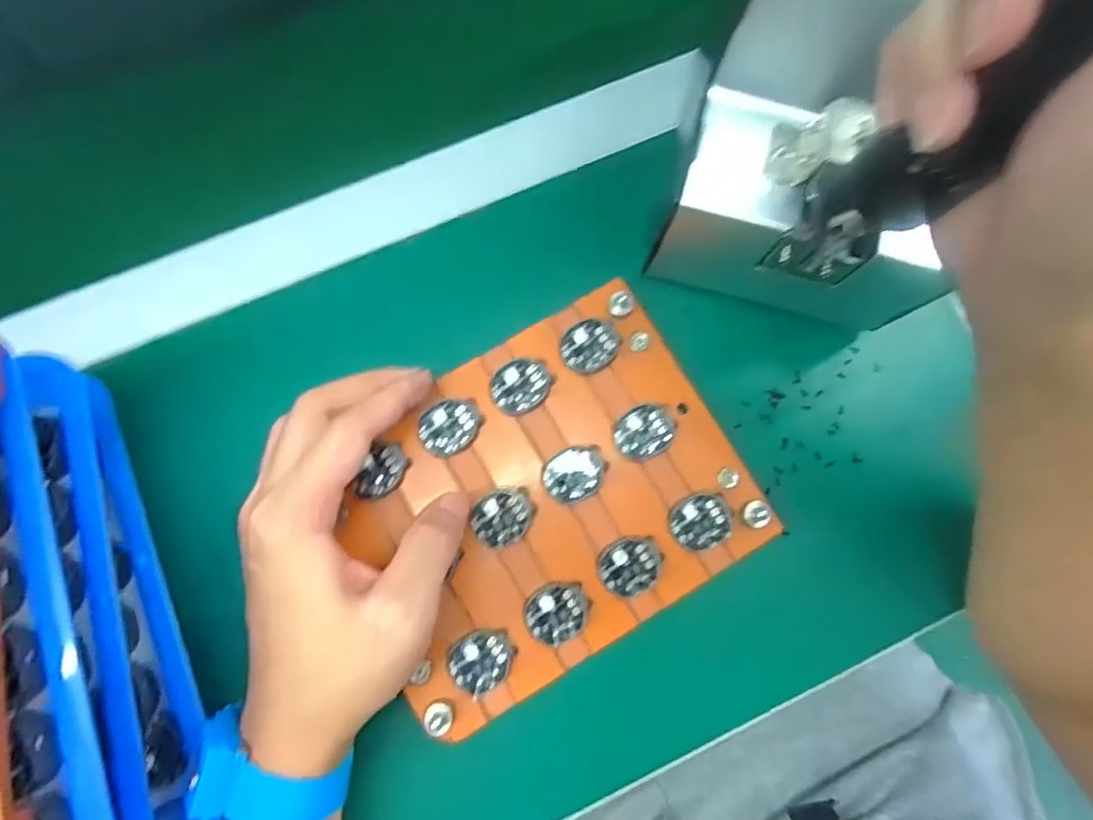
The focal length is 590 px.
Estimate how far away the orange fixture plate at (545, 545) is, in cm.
27.7
